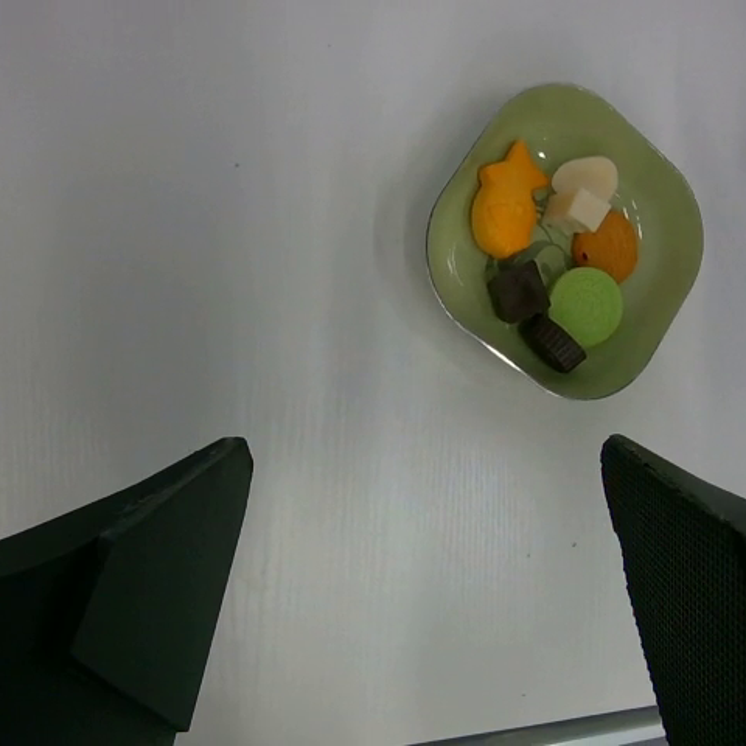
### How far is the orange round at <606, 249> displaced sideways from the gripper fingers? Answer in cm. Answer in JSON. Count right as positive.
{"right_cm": 10.3}

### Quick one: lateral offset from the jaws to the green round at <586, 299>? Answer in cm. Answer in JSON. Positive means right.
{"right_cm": 9.0}

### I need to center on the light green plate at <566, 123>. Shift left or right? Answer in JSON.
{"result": "right"}

